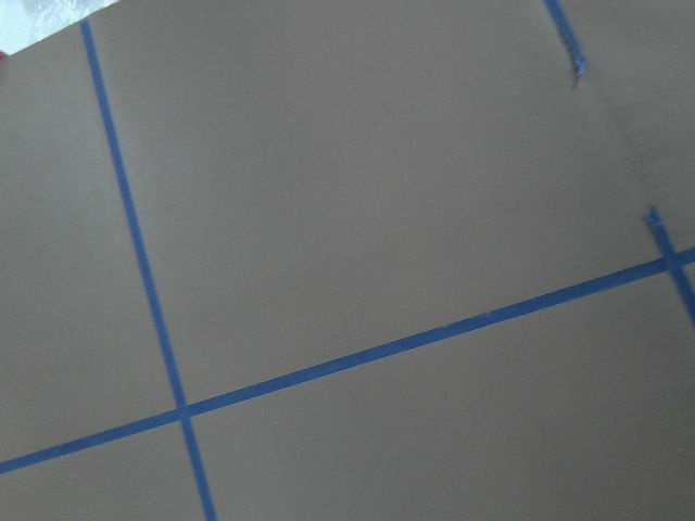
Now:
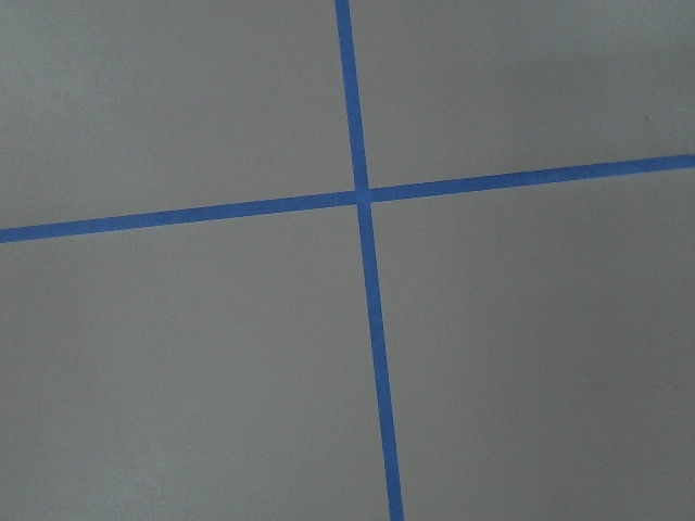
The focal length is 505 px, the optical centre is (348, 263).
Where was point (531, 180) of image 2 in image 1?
[311, 376]
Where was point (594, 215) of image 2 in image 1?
[371, 397]
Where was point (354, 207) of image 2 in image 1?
[179, 423]
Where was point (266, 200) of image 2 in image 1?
[113, 428]
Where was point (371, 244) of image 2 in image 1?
[195, 453]
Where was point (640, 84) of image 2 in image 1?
[385, 274]
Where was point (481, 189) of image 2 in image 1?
[272, 391]
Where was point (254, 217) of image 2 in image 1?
[106, 444]
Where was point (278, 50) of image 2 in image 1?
[106, 308]
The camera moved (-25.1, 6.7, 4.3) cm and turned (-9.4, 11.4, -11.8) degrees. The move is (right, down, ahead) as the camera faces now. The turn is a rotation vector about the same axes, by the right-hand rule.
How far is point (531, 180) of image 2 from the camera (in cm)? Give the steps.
Match in image 1: (311, 376)
Lens distortion: small
Corrected for the turn = (311, 376) rotated by (9.4, -11.4, 11.8) degrees = (195, 274)
Parallax in x = 195 - 531 = -336 px
Pixels from centre = 195 - 348 = -153 px
Depth = (focal length · move right - pixels from centre · move ahead) / parallax = (505 · (-25.1) - (-153) · 4.3) / (-336) = (-12675.5 - (-657.9)) / (-336) = -12017.6 / (-336) = 35.8 cm
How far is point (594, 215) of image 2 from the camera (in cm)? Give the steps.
Match in image 1: (371, 397)
Lens distortion: small
Corrected for the turn = (371, 397) rotated by (9.4, -11.4, 11.8) degrees = (252, 304)
Parallax in x = 252 - 594 = -342 px
Pixels from centre = 252 - 348 = -96 px
Depth = (focal length · move right - pixels from centre · move ahead) / parallax = (505 · (-25.1) - (-96) · 4.3) / (-342) = (-12675.5 - (-412.8)) / (-342) = -12262.7 / (-342) = 35.9 cm
